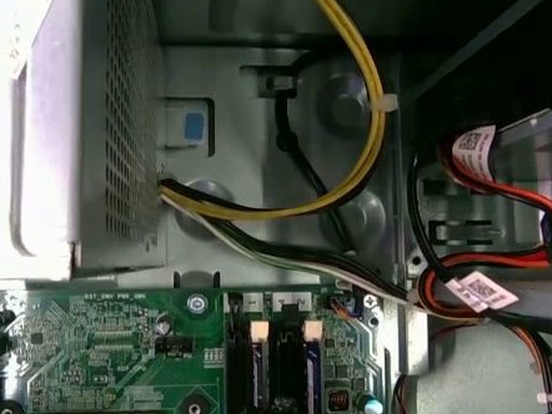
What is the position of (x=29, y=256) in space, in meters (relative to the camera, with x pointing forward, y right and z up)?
(0.061, -0.032, -0.006)

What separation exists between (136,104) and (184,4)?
0.260 feet

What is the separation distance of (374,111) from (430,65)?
0.308ft

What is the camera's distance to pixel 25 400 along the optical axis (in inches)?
7.35

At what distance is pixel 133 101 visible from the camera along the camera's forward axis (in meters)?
0.12

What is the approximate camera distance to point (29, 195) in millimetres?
62

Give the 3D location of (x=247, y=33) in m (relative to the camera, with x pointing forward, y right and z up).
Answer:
(0.215, -0.012, 0.074)

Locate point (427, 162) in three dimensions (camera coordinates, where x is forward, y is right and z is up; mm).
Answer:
(213, 63, 18)

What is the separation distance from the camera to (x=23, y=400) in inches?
7.35

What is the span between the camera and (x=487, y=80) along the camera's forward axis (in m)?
0.17

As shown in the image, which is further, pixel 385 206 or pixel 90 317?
pixel 385 206

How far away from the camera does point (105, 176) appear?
82 millimetres

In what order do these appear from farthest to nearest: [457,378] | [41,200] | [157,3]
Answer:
[457,378] → [157,3] → [41,200]

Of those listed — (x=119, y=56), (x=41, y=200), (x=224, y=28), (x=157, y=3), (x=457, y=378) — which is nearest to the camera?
(x=41, y=200)

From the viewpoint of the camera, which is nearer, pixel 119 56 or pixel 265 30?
pixel 119 56

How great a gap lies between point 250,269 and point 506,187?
0.10m

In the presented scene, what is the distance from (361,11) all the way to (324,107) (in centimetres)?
4.8

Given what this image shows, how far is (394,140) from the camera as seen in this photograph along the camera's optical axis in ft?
0.75

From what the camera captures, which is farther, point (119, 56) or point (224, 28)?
point (224, 28)

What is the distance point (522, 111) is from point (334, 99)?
3.63 inches

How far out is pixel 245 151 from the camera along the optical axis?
0.729 ft

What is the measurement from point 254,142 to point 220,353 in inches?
3.66

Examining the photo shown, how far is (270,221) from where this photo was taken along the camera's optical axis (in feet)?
0.72
